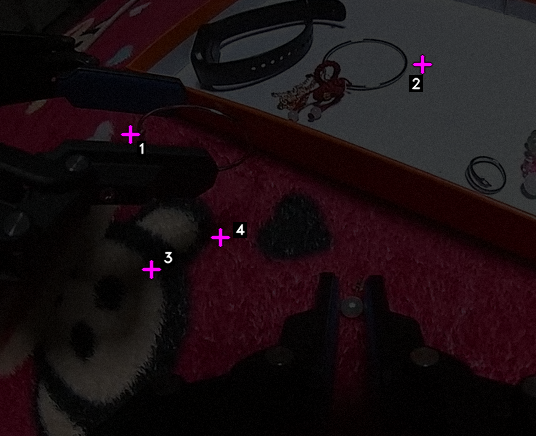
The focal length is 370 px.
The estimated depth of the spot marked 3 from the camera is 0.159 m.
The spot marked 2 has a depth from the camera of 0.181 m.
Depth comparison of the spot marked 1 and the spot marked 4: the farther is the spot marked 1.
